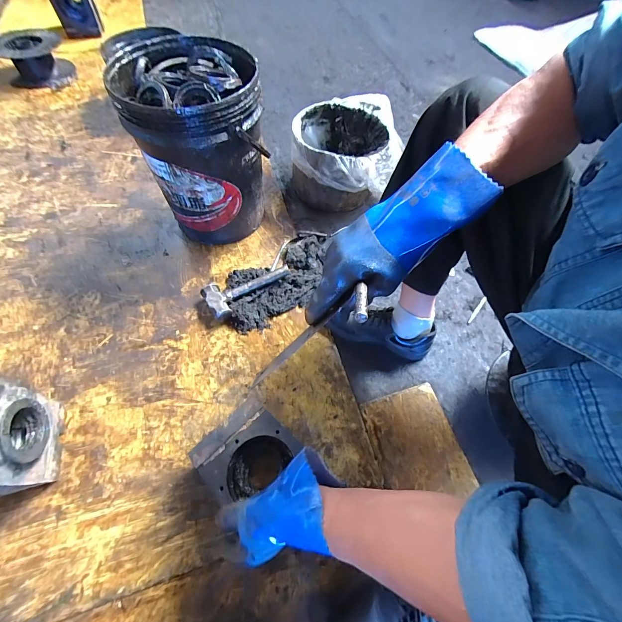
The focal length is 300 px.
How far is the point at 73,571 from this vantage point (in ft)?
1.679

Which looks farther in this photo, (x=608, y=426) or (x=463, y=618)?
(x=463, y=618)

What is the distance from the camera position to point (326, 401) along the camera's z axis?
67.1 cm

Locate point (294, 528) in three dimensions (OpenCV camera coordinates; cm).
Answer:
(-2.0, 26.6, 36.4)

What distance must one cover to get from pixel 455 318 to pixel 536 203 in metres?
0.439

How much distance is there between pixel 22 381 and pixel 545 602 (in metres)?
0.924

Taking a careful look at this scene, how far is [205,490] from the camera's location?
582 mm

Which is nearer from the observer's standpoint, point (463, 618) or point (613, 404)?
point (613, 404)

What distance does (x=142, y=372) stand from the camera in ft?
2.242

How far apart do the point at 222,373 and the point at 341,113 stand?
0.909 m

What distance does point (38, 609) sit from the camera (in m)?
0.487

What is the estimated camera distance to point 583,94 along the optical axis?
29.4cm

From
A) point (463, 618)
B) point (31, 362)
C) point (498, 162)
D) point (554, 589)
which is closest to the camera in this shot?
point (554, 589)

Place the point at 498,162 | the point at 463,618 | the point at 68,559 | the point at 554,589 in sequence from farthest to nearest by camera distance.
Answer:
the point at 68,559, the point at 498,162, the point at 463,618, the point at 554,589

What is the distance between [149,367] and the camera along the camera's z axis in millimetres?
690

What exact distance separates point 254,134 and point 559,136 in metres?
0.593

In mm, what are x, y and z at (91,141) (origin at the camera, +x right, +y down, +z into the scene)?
(-835, -645, 1132)

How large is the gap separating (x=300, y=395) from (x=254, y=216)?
0.527 metres

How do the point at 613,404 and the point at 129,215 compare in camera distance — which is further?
the point at 129,215

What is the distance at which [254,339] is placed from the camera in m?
0.733

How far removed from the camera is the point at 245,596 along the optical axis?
1.690 feet

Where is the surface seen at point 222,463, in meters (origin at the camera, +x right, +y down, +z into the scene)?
(-0.161, 0.275, 0.538)

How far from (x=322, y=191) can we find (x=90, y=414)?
833 mm
